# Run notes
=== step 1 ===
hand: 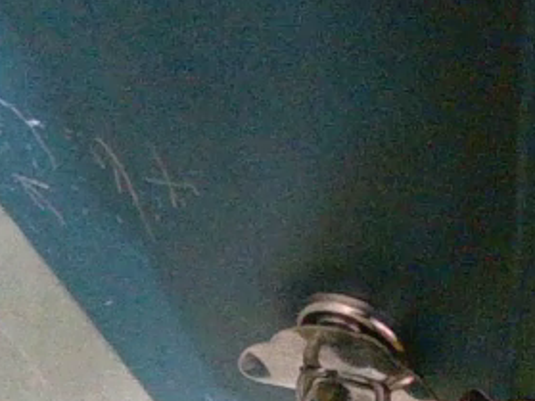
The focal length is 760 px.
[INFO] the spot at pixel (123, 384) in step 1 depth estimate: 0.116 meters
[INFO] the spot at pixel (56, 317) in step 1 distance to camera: 0.100 meters
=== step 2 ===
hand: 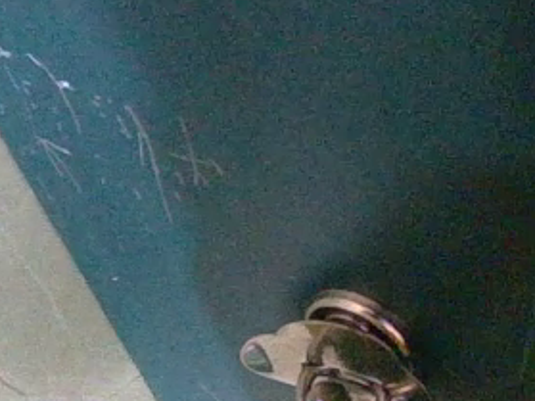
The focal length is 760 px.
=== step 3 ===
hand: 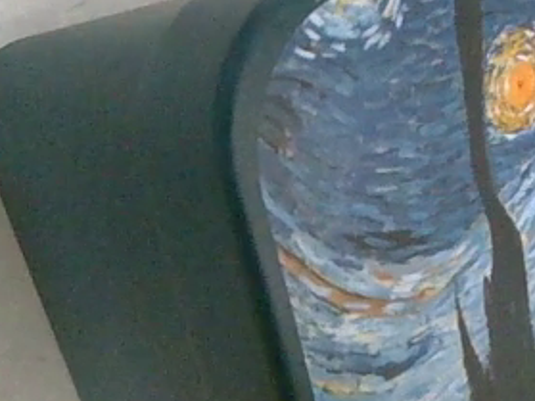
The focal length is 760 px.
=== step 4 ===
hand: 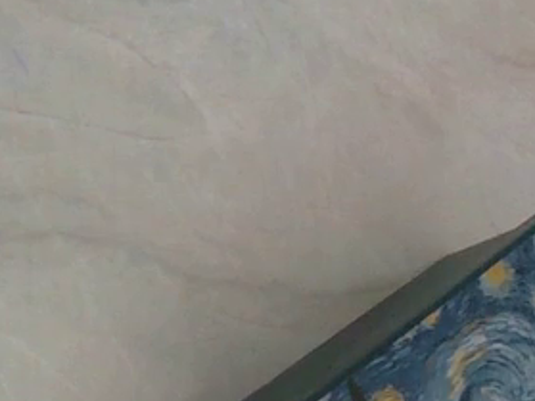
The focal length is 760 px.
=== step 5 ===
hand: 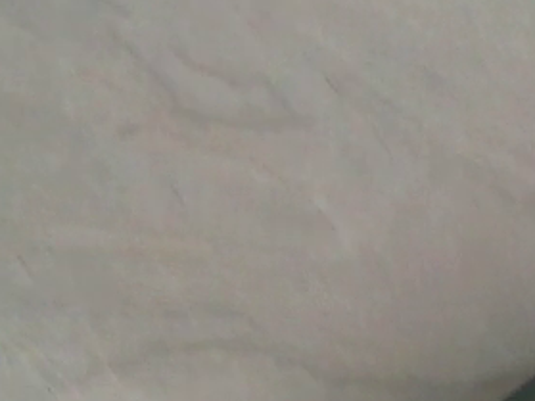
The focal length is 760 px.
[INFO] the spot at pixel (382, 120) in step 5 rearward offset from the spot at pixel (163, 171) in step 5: 0.050 meters
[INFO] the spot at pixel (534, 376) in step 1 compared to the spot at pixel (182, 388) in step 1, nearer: the spot at pixel (534, 376) in step 1
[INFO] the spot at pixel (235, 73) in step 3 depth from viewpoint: 0.062 meters
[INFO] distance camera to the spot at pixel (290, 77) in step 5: 0.368 meters
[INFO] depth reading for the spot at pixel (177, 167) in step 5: 0.328 meters
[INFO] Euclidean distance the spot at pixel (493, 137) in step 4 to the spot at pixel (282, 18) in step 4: 0.131 meters
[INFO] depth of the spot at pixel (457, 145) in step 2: 0.054 meters
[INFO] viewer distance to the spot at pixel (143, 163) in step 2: 0.075 meters
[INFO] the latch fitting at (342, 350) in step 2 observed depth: 0.076 meters
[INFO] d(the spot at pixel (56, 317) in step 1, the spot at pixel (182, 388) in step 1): 0.022 meters
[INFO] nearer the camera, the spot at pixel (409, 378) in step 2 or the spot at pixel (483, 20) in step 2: the spot at pixel (483, 20) in step 2
